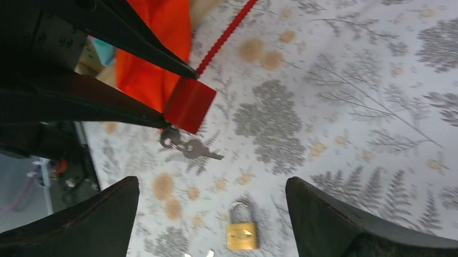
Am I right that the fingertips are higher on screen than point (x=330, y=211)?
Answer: Yes.
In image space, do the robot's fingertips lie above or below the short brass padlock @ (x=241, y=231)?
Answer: Above.
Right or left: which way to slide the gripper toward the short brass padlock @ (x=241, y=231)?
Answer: Right.
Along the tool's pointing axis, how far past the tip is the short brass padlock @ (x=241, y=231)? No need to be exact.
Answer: 6 cm.
